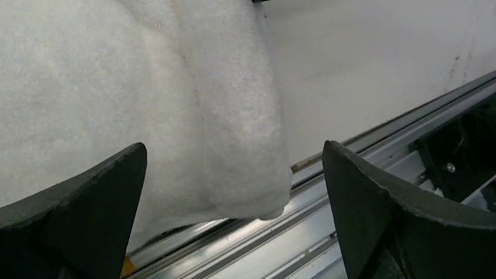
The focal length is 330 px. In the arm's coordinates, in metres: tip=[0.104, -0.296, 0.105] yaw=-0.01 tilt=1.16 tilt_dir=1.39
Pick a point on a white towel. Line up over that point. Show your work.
White towel: at (118, 37)
Spot straight below the gripper: (197, 164)
Error right in the picture ≈ -0.056 m
Error up in the picture ≈ 0.076 m
Picture right, in the arm's axes = (cos(yaw), sin(yaw)) = (cos(-0.01), sin(-0.01)) = (1.000, -0.010)
Picture up, in the arm's axes = (-sin(yaw), cos(yaw)) = (0.010, 1.000)
Move = error right · picture right + error up · picture up = -0.056 · (1.000, -0.010) + 0.076 · (0.010, 1.000) = (-0.055, 0.077) m
Target = tip + move = (0.104, -0.296) + (-0.055, 0.077) = (0.049, -0.219) m
Distance to move = √((-0.055)² + 0.077²) = 0.095 m
Lined up before the move (within 0.02 m)? 0.095 ≥ 0.02, so no
